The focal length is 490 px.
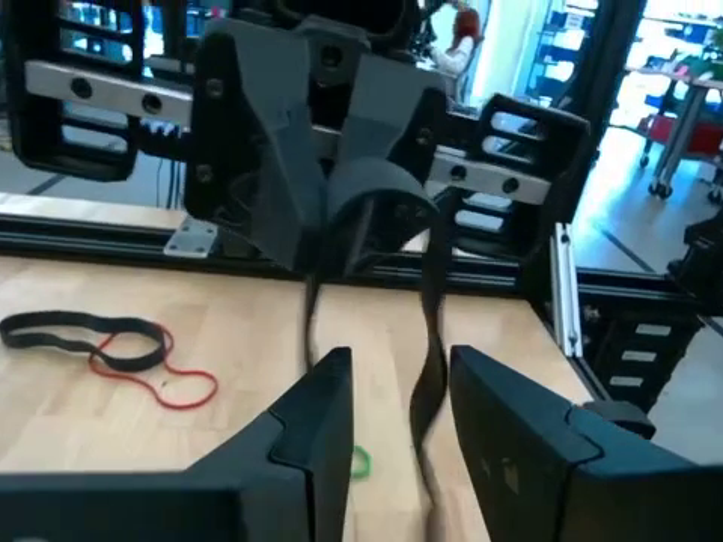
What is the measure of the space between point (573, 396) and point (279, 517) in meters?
0.46

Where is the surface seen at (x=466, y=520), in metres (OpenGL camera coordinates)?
(0.069, -0.165, -0.321)

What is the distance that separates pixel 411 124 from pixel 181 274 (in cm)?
46.1

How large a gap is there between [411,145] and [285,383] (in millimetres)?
308

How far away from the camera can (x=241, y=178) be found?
0.487ft

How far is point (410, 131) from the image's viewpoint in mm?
150

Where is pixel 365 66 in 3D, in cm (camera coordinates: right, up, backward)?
(0.1, 6.0, -14.4)

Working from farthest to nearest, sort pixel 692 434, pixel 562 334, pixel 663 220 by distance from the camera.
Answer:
pixel 663 220, pixel 692 434, pixel 562 334

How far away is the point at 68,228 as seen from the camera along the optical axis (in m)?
0.58

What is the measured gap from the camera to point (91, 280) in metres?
0.52

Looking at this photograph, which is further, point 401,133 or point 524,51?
point 524,51

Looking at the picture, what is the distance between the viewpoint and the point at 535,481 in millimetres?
67

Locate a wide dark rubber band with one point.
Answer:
(428, 301)

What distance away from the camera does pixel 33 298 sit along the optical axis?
474mm

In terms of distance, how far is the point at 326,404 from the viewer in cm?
7.6

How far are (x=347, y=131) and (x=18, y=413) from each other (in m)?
0.36

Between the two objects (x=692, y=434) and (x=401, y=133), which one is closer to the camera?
(x=401, y=133)

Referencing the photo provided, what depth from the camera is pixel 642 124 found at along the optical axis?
4152mm
